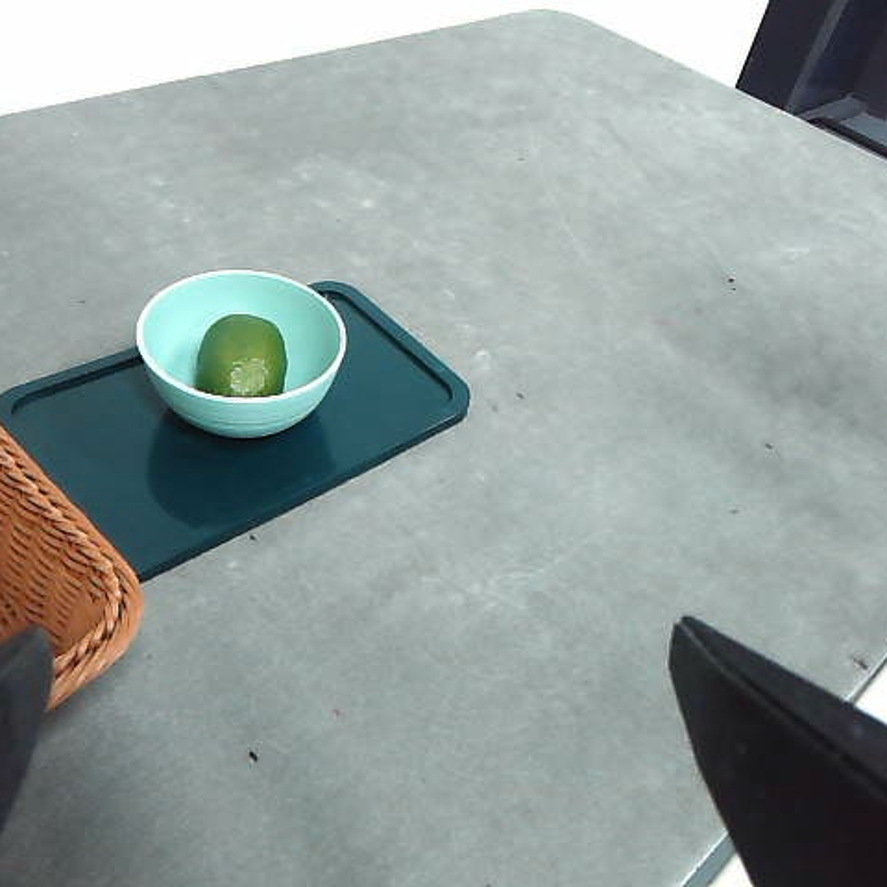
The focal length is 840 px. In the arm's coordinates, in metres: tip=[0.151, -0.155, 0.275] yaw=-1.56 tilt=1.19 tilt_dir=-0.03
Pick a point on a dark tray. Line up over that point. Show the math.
Dark tray: pixel (169, 488)
Going straight down, the gripper lands: below the image
Error right in the image ≈ -0.090 m
Error up in the image ≈ 0.261 m
Image right, in the arm's axes = (cos(yaw), sin(yaw)) = (cos(-1.56), sin(-1.56)) = (0.011, -1.000)
Image up, in the arm's axes = (-sin(yaw), cos(yaw)) = (1.000, 0.011)
Move = error right × image right + error up × image up = -0.090 × (0.011, -1.000) + 0.261 × (1.000, 0.011) = (0.260, 0.093) m
Target = tip + move = (0.151, -0.155) + (0.260, 0.093) = (0.411, -0.062) m
Distance to move = √(0.260² + 0.093²) = 0.276 m
Lined up already (within 0.02 m)? 0.276 ≥ 0.02, so no
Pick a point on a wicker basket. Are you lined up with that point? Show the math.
Wicker basket: pixel (4, 558)
Going straight down, the gripper lands: below the image
Error right in the image ≈ -0.155 m
Error up in the image ≈ 0.192 m
Image right, in the arm's axes = (cos(yaw), sin(yaw)) = (cos(-1.56), sin(-1.56)) = (0.011, -1.000)
Image up, in the arm's axes = (-sin(yaw), cos(yaw)) = (1.000, 0.011)
Move = error right × image right + error up × image up = -0.155 × (0.011, -1.000) + 0.192 × (1.000, 0.011) = (0.190, 0.157) m
Target = tip + move = (0.151, -0.155) + (0.190, 0.157) = (0.341, 0.002) m
Distance to move = √(0.190² + 0.157²) = 0.246 m
Lined up (within 0.02 m)? 0.246 ≥ 0.02, so no
